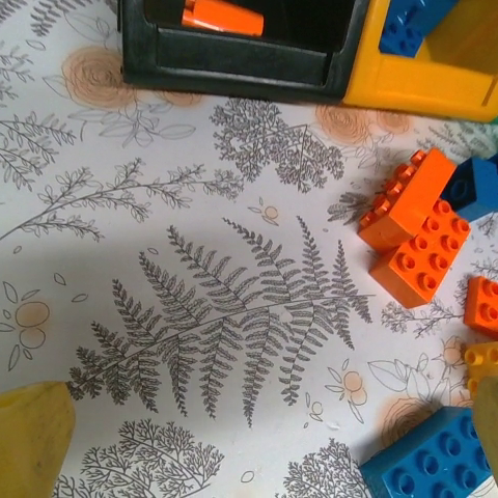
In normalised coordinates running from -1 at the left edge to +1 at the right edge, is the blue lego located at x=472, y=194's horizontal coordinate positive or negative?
positive

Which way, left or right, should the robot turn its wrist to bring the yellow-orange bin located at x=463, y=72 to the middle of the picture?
right

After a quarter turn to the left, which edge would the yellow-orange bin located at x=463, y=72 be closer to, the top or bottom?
top

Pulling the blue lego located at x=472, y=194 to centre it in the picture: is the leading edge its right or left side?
left

